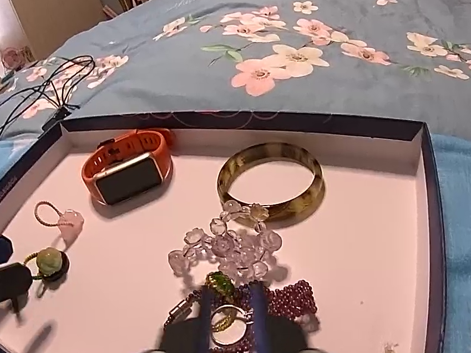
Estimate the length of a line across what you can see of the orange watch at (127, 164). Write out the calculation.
Physical size: about 6.1 cm
Edge pixels: (85, 183), (169, 147)
Apparent size = sqrt((169 - 85)^2 + (183 - 147)^2) = 91 px
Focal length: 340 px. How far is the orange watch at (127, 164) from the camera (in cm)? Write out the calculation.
Depth = focal length * physical size / apparent size = 340 * 6.1 / 91 = 22.8 cm
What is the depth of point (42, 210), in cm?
24.0
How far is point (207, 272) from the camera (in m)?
0.169
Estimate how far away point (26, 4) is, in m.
1.759
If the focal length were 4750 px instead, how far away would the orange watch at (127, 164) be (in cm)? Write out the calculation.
Depth = focal length * physical size / apparent size = 4750 * 6.1 / 91 = 318.4 cm
